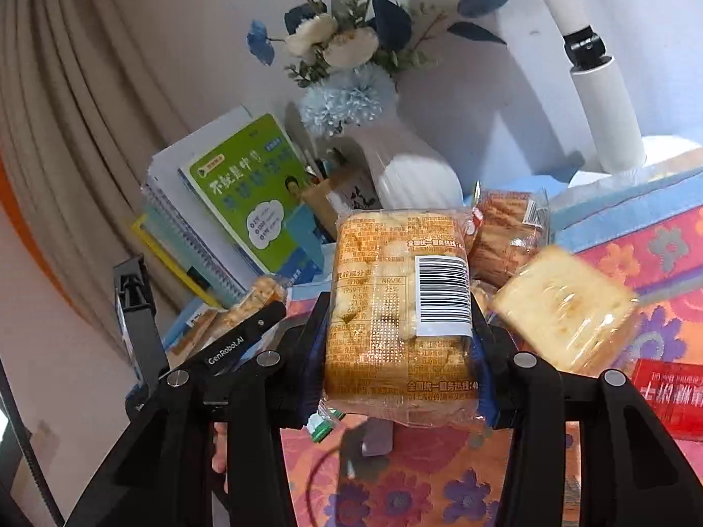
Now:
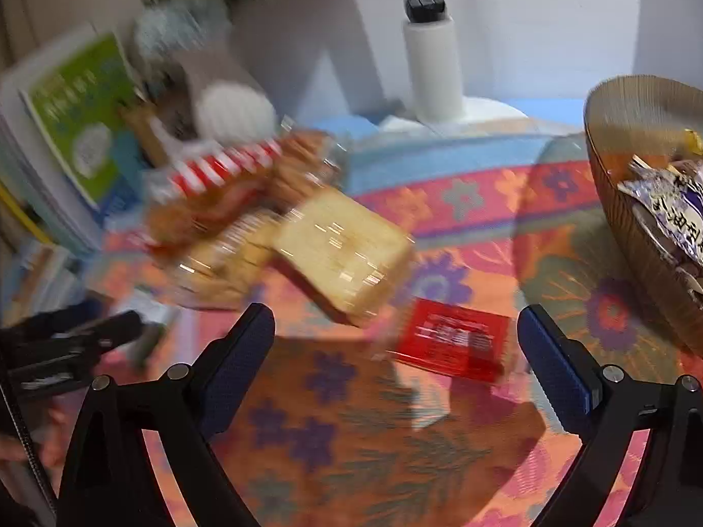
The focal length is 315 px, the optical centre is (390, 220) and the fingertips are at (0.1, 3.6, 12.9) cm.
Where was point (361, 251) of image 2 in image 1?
[587, 314]
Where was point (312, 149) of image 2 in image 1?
[513, 213]
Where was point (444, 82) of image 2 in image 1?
[623, 126]
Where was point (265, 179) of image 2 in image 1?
[468, 248]
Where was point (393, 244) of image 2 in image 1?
[618, 305]
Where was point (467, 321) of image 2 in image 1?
[684, 377]
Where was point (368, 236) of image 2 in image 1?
[593, 298]
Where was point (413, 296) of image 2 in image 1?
[632, 357]
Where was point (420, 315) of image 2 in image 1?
[643, 375]
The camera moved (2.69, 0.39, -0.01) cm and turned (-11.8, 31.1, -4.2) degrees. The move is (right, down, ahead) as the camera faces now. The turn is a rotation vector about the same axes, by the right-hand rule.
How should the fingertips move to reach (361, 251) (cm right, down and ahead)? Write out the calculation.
In image 1: (587, 314)
Lens distortion: too large to triangulate
Depth by eye ~ 16.3 cm
Right of the camera = (x - centre x) * depth / focal length = (361 - 390) * 16.3 / 315 = -1.5 cm
Down from the camera = (y - centre y) * depth / focal length = (251 - 220) * 16.3 / 315 = 1.6 cm
From the fingertips = (right, down, depth) - fingertips = (-1.5, 1.6, 16.3) - (0.1, 3.6, 12.9) = (-1.6, -2.0, 3.4) cm
Between the fingers? no
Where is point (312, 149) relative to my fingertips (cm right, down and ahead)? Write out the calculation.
In image 1: (513, 213)
Lens distortion: too large to triangulate
Depth by eye ~ 22.7 cm
Right of the camera ~ -5.9 cm
Down from the camera ~ -5.3 cm
From the fingertips = (right, down, depth) - fingertips = (-5.9, -5.3, 22.7) - (0.1, 3.6, 12.9) = (-6.0, -8.9, 9.8) cm
Between the fingers? no
